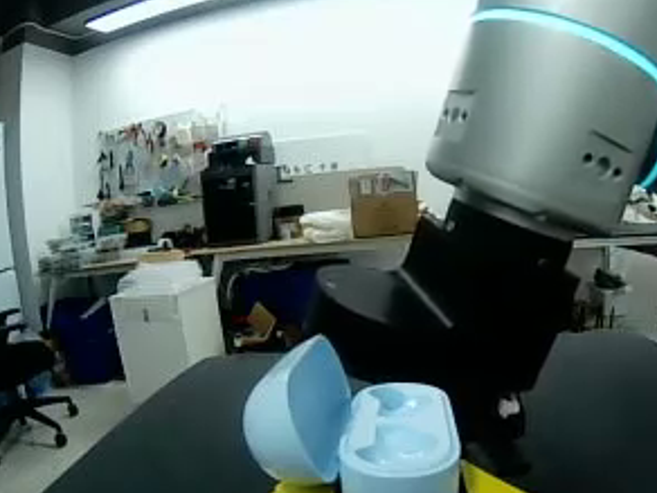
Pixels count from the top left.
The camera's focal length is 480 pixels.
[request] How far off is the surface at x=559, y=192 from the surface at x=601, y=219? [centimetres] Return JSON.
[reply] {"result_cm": 2.5}
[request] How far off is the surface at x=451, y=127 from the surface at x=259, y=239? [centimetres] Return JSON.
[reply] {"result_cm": 262.4}
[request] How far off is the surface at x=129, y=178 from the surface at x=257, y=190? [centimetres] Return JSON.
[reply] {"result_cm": 137.5}
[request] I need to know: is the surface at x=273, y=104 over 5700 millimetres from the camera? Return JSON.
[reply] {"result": false}
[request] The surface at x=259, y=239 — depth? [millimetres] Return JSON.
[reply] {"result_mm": 2777}
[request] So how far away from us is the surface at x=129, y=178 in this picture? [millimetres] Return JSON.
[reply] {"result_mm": 3457}
